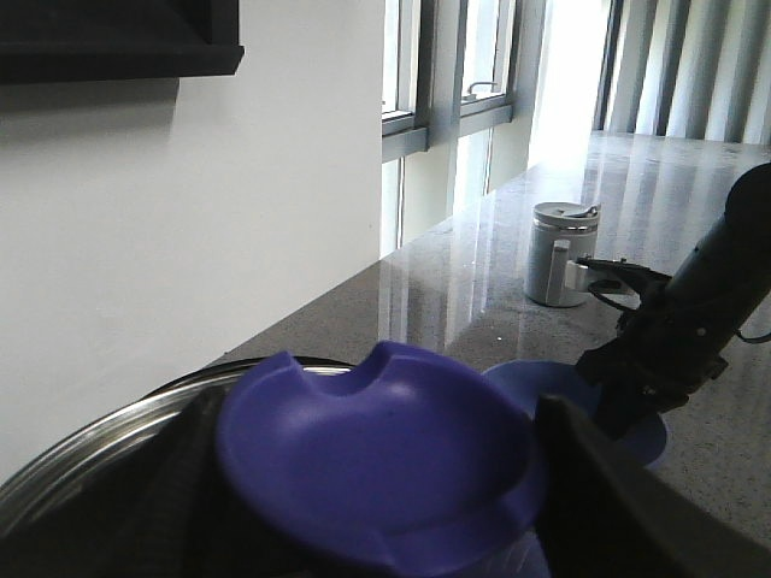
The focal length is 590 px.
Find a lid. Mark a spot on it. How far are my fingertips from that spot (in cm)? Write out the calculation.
Where the fingertips would meet: at (384, 433), depth: about 11.6 cm
Lid: at (552, 213), depth: about 78.2 cm
Forward = object depth - fingertip depth = 78.2 - 11.6 = 66.6 cm
Right of the fingertips: about 21.9 cm
Down from the fingertips: about -10.0 cm
Total distance = sqrt(forward^2 + right^2 + down^2) = sqrt(66.6^2 + 21.9^2 + (-10.0)^2) = 70.8 cm
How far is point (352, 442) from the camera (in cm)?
10.0
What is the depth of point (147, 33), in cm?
43.3
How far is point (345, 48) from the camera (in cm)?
73.7
